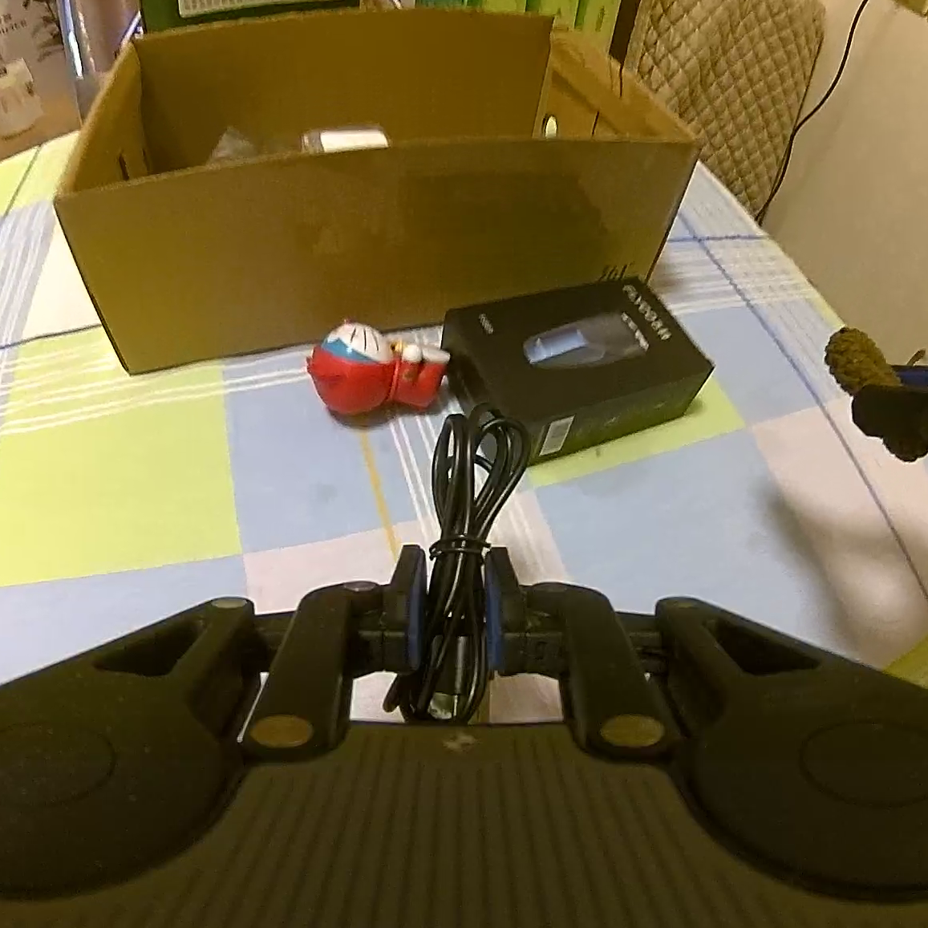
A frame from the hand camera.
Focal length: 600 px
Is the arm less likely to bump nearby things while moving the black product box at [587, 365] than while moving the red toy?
no
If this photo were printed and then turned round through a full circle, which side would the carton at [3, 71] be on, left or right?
left
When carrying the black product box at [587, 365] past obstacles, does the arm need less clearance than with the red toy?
no
